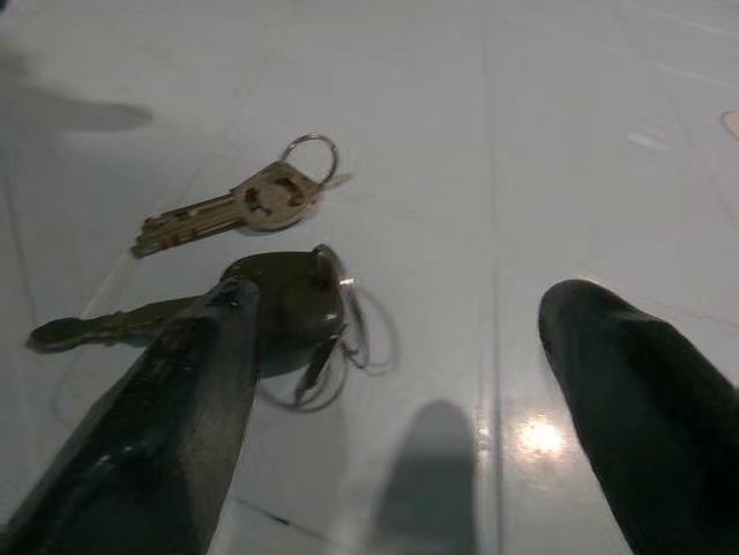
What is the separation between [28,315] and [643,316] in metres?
0.145

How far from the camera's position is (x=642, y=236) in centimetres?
19.1

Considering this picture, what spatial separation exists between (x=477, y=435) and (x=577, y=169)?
0.145 m

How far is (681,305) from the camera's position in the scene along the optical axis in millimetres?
169

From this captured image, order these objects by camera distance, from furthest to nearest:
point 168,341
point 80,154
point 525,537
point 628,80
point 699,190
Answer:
point 628,80 > point 699,190 > point 80,154 > point 525,537 > point 168,341

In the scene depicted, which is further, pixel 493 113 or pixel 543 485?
pixel 493 113

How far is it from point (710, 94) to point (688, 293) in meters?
0.210

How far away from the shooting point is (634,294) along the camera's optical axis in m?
0.168

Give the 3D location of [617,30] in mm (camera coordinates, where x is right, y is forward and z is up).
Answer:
(192, 355, 185)

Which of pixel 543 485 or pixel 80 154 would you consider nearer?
pixel 543 485

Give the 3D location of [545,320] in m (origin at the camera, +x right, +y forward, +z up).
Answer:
(0.039, 0.102, -0.011)

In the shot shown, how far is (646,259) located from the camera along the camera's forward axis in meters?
0.182

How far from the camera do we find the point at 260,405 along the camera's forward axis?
119 mm

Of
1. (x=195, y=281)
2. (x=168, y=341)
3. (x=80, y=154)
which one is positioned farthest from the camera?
(x=80, y=154)

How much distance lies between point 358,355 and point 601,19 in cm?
37.3

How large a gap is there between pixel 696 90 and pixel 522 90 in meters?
0.142

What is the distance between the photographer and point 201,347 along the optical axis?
0.237ft

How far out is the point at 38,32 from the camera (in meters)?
0.212

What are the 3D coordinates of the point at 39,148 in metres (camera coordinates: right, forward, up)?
(-0.116, 0.165, 0.044)

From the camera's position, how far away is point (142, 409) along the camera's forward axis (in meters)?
0.060

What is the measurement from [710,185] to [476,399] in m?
0.188

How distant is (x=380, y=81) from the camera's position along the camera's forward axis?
9.17 inches

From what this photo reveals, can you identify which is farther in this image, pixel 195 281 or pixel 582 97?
pixel 582 97
